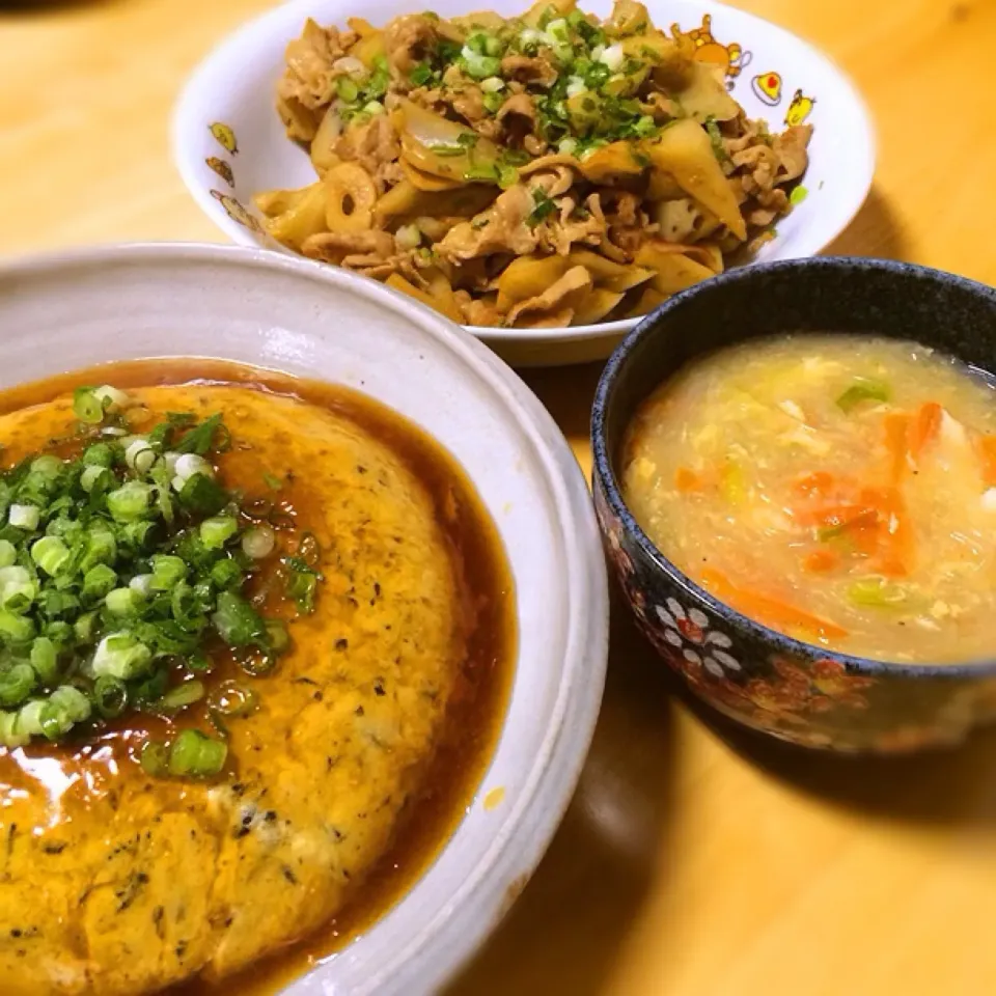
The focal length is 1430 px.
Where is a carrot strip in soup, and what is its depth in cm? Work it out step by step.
Location: (768, 608)
Edges: (699, 577), (844, 636)
Apparent span = sqrt((844 - 699)^2 + (636 - 577)^2) = 157 px
Actual span: about 4.0 cm
Distance from the camera = focal length * actual span / apparent span = 1430 * 4.0 / 157 = 36.4 cm
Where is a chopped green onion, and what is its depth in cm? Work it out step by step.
Location: (877, 593)
Edges: (848, 590), (906, 596)
Apparent span = sqrt((906 - 848)^2 + (596 - 590)^2) = 58 px
Actual span: about 1.5 cm
Distance from the camera = focal length * actual span / apparent span = 1430 * 1.5 / 58 = 37.0 cm
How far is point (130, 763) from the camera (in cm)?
35.0
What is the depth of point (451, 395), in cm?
43.1
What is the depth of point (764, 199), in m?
0.54
